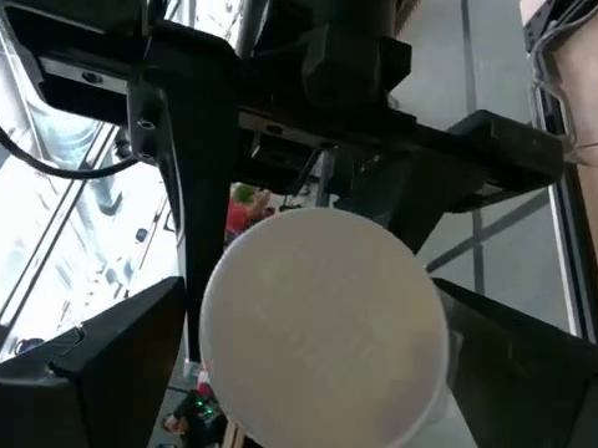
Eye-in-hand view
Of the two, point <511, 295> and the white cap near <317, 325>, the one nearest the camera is the white cap near <317, 325>.
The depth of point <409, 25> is 4.443 meters.
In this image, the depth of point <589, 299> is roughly 0.421 meters.
